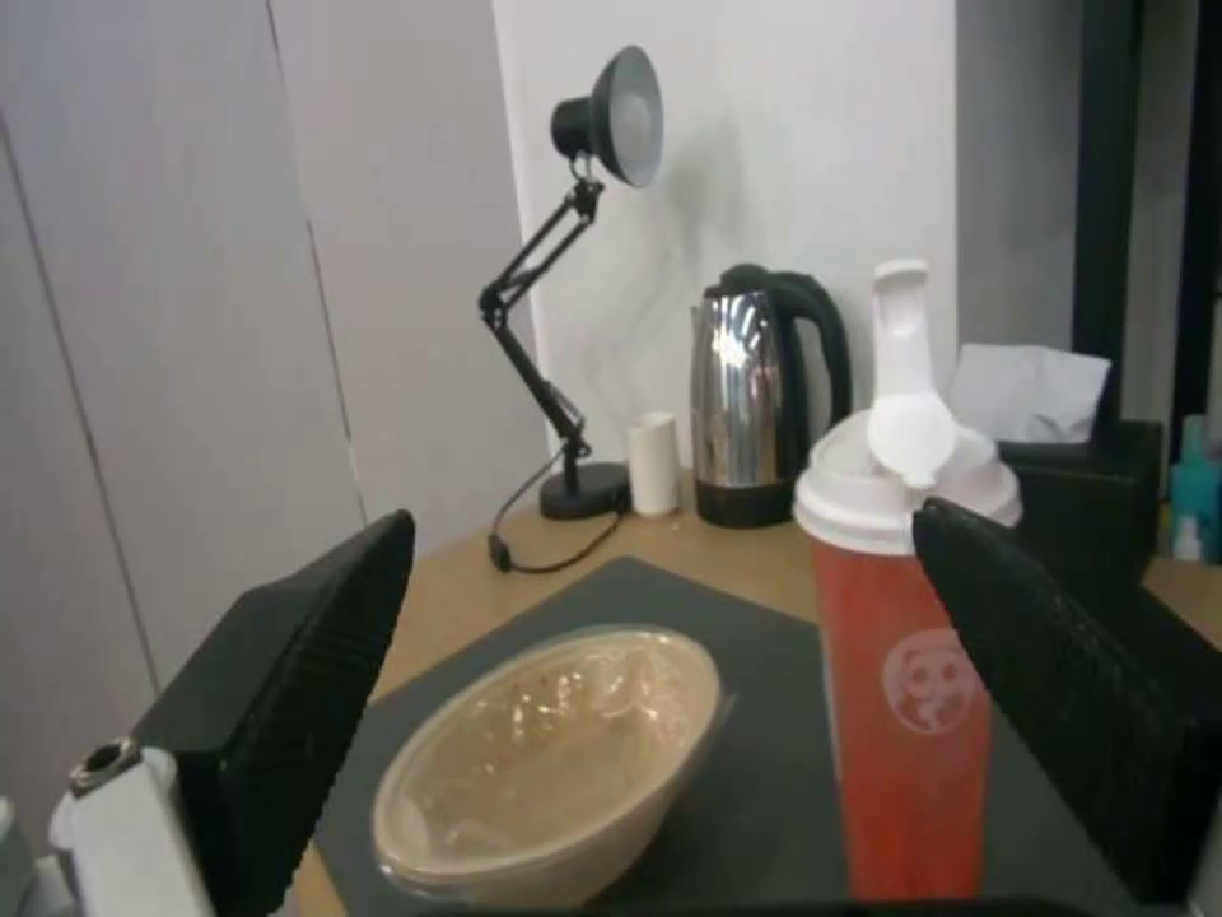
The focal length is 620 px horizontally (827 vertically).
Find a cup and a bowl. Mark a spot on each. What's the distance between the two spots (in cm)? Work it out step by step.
Cup: pixel (651, 441), depth ≈ 82.4 cm
Bowl: pixel (536, 785), depth ≈ 40.2 cm
Gap in the image plane ≈ 20.5 cm
Depth gap = 82.4 - 40.2 = 42.2 cm
Distance = √(gap in the image plane² + depth gap²) = √(20.5² + 42.2²) = 46.9 cm
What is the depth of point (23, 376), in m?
1.010
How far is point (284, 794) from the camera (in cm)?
8.1
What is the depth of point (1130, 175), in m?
0.633
